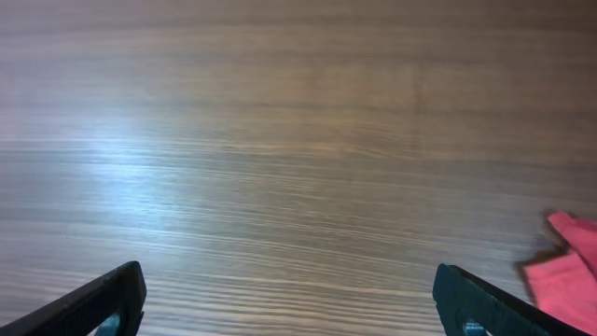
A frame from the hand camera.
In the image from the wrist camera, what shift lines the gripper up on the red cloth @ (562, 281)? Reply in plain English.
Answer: I'd say 21.8 cm right and 11.6 cm down.
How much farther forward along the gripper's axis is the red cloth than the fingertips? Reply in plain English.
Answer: I'd say 11.5 cm.
